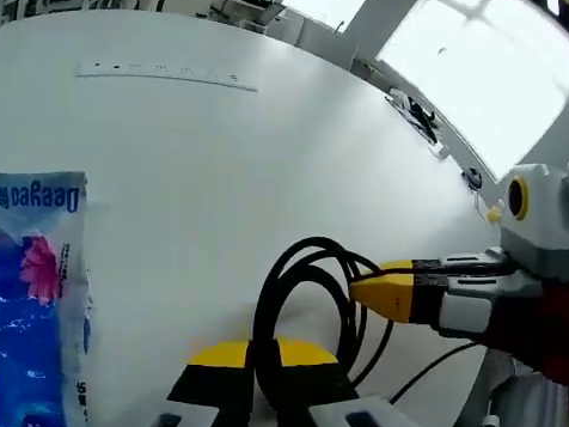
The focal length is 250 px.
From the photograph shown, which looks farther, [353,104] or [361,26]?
[361,26]

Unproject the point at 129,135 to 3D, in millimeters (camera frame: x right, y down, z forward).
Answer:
(-144, -76, 197)

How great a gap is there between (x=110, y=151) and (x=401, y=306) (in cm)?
24.9

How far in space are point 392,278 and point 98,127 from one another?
27.6 cm

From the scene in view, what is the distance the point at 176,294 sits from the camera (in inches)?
5.50

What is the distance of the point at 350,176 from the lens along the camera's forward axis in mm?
346

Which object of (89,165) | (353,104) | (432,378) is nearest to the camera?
(89,165)

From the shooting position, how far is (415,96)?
6.620 feet

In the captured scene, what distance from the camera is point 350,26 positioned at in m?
2.377

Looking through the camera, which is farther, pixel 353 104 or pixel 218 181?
pixel 353 104

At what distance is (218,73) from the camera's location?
1.206 ft

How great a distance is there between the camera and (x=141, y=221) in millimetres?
156

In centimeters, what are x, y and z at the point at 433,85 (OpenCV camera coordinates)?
(144.2, -123.3, 187.8)

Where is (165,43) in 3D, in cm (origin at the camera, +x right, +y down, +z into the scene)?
(-22.6, -34.5, 37.8)

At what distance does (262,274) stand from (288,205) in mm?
83

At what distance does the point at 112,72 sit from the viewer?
248 millimetres

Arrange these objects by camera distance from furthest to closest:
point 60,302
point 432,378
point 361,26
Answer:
point 361,26
point 432,378
point 60,302

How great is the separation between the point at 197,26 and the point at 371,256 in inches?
29.31

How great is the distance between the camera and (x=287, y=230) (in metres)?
0.220

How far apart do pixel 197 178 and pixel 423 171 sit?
2.024ft

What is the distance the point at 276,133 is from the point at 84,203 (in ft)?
0.817

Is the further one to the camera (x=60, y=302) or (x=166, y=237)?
(x=166, y=237)

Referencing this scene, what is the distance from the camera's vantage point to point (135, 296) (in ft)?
0.411
